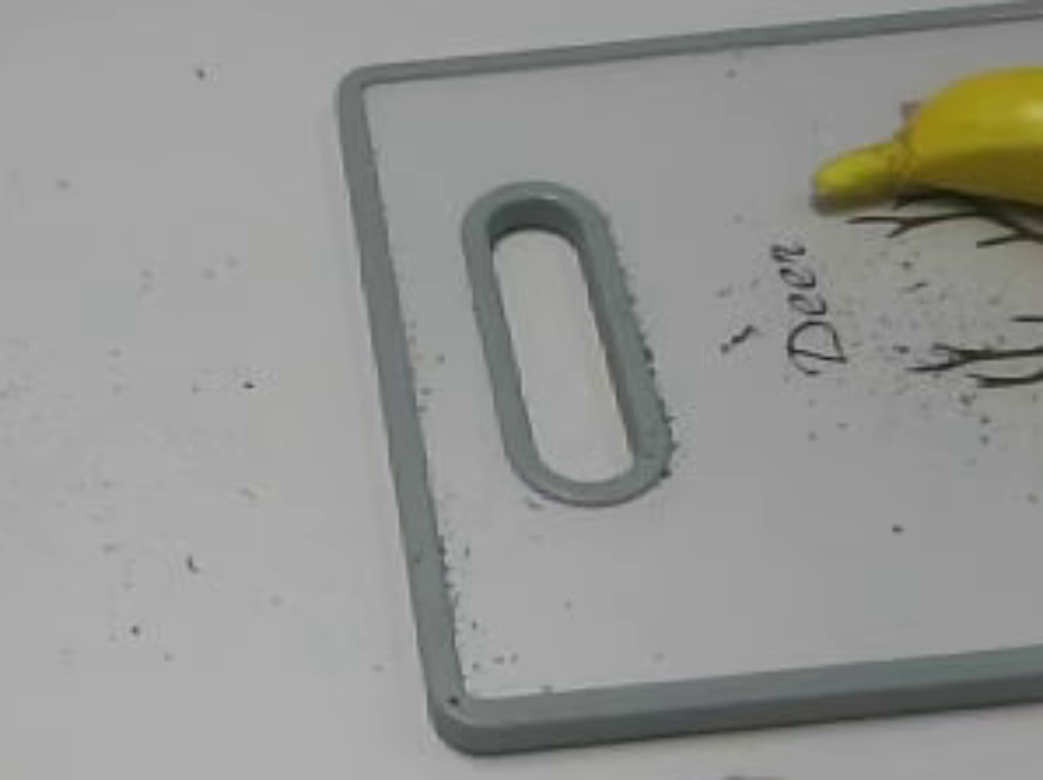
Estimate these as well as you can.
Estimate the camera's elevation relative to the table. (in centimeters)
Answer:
33.7
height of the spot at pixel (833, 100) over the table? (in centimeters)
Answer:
0.0
